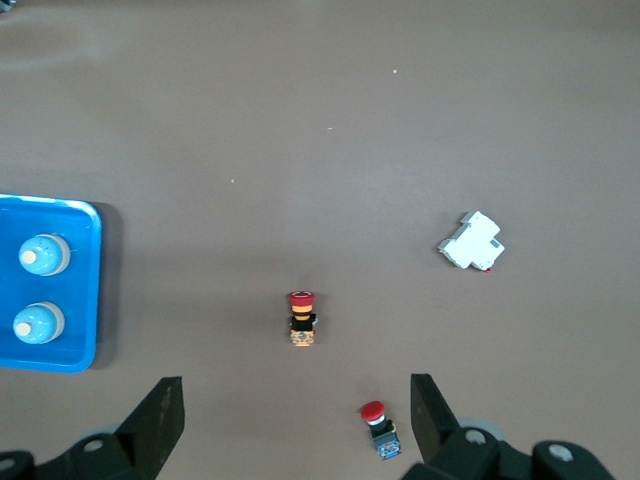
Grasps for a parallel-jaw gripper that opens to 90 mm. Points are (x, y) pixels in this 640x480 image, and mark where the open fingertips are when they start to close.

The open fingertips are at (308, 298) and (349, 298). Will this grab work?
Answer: No

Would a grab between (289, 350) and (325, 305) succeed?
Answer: Yes

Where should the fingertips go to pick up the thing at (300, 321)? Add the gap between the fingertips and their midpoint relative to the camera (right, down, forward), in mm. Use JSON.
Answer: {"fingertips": [[286, 317], [322, 316]], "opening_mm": 56, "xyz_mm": [-27, 115, 592]}

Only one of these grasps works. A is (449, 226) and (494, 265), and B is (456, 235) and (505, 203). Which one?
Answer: A

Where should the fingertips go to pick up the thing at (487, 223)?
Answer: [[447, 232], [482, 274]]

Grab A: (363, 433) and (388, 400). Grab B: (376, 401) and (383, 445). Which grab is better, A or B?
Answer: A

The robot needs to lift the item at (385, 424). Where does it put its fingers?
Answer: [[364, 433], [398, 418]]

